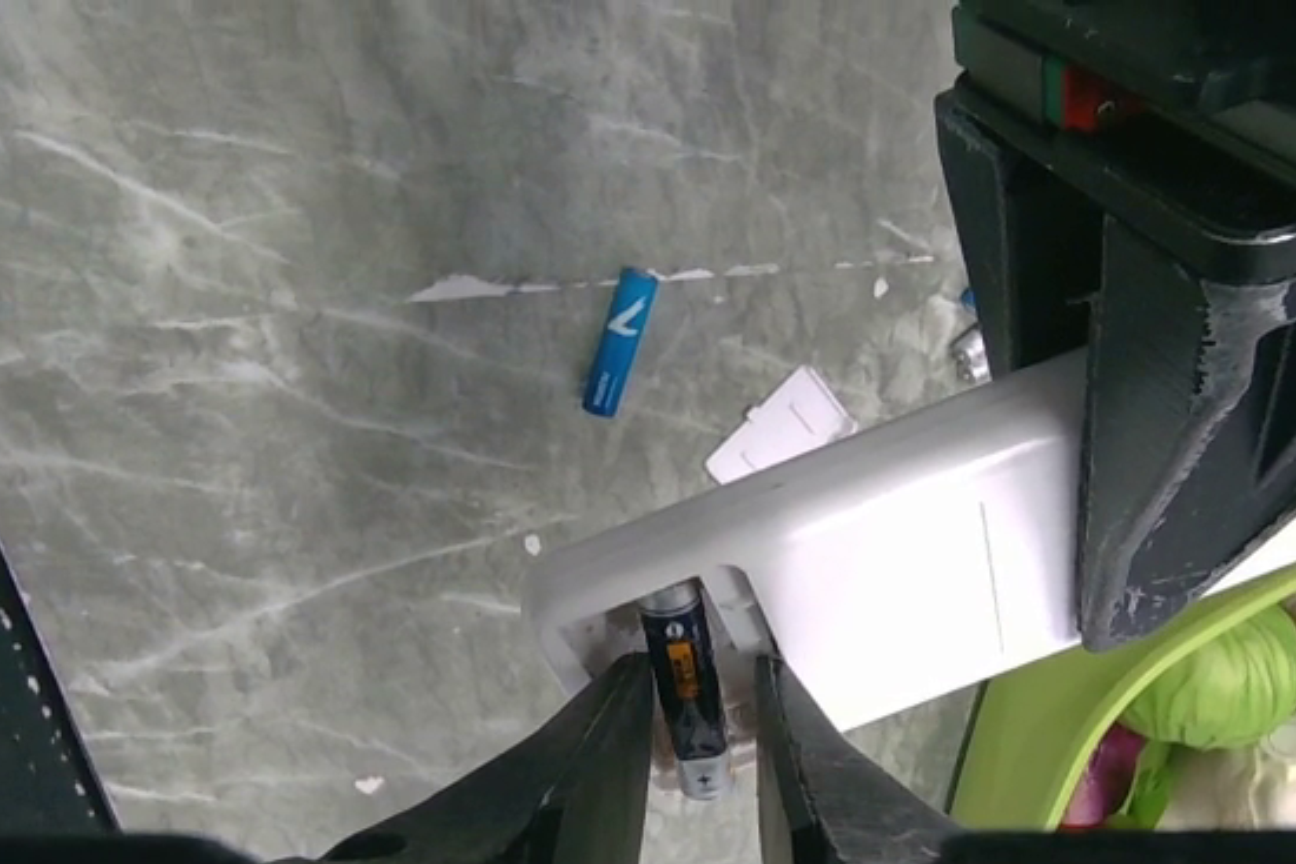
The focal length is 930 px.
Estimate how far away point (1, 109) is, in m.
0.178
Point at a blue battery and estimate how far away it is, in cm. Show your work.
Position in the image: (635, 293)
Opposite edges: (595, 412), (642, 271)
Apparent size = √((642 - 595)² + (412 - 271)²) = 149 px
Physical size ≈ 4.2 cm
Distance = focal length · physical size / apparent size = 930 · 4.2 / 149 = 26.2 cm
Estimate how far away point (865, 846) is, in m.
0.074
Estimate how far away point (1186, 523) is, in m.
0.128
